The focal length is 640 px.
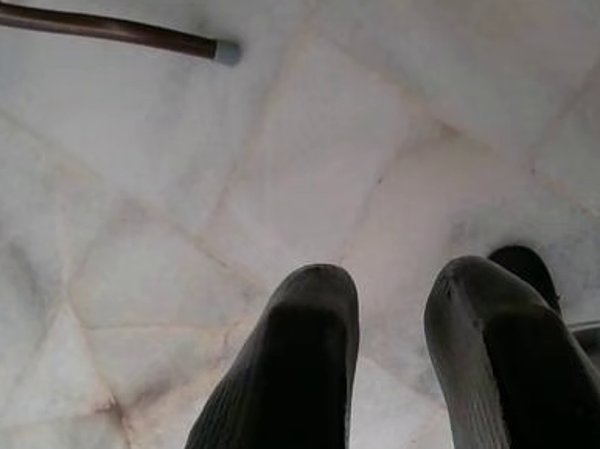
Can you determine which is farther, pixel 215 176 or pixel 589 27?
pixel 215 176

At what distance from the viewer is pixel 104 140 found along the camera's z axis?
734mm

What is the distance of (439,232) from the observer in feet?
2.086

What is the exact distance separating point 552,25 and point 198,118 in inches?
14.90

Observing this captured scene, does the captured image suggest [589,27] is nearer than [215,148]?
Yes

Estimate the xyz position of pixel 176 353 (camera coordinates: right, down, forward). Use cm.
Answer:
(-13.6, 14.4, 71.4)

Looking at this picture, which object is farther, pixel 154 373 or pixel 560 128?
pixel 154 373

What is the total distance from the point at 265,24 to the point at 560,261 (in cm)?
39.1

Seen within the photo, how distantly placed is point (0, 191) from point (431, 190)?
1.640ft

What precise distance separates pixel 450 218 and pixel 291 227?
0.543ft

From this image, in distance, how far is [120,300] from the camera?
73.1cm

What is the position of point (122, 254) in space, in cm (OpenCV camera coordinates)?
(-19.9, 3.4, 72.9)

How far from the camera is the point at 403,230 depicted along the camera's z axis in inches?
25.36

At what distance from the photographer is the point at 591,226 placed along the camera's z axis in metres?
0.604

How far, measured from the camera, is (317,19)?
669 mm

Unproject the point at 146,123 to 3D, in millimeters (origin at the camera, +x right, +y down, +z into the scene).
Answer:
(-168, -111, 720)

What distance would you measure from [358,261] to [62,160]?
1.181 feet

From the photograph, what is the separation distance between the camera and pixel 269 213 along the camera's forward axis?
681 millimetres

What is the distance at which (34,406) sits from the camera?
76.1 cm

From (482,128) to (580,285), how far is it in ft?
0.601

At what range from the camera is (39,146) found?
75.6cm
